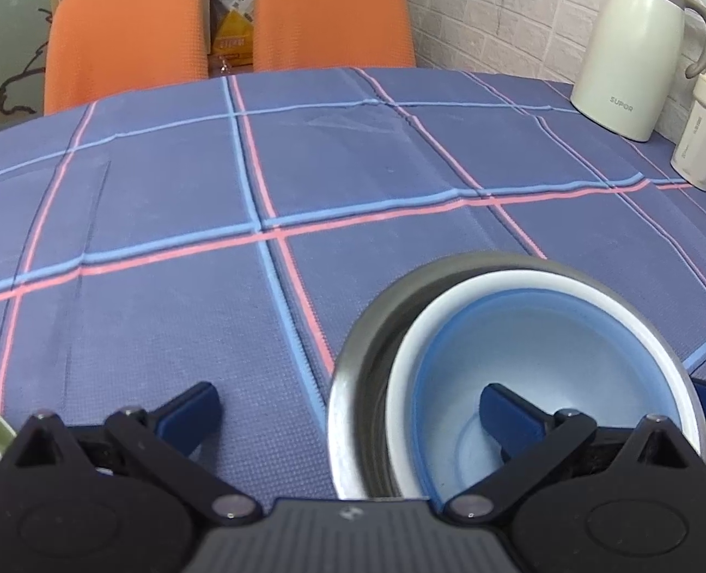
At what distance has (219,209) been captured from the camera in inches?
9.05

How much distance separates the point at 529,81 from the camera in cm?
50.5

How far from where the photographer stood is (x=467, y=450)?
0.13 metres

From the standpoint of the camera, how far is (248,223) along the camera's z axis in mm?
224

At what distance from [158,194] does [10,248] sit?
4.41 inches

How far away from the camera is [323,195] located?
0.25 m

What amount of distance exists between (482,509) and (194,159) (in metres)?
0.28

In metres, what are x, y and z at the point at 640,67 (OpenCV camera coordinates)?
(0.357, -0.274, 0.354)

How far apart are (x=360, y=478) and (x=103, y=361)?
0.420 ft

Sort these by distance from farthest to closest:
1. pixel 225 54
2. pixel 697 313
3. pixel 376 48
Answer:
pixel 225 54
pixel 376 48
pixel 697 313

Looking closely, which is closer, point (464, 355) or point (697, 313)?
point (464, 355)

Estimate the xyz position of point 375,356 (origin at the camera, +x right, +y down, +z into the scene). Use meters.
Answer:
(0.007, 0.020, 0.116)

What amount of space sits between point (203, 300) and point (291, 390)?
0.209 feet

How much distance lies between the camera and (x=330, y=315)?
0.604ft

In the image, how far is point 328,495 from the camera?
0.422ft

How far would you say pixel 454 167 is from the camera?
0.29 m

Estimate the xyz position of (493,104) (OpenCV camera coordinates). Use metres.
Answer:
(0.156, -0.203, 0.401)

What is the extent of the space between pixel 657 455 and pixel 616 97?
1.633 ft

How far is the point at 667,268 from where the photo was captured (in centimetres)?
23.8

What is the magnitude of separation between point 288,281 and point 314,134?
6.24 inches

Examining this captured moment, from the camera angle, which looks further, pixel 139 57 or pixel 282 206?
pixel 139 57

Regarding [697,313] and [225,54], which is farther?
[225,54]

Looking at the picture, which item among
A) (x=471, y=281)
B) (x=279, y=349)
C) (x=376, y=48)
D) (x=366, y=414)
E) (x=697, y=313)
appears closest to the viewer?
(x=366, y=414)
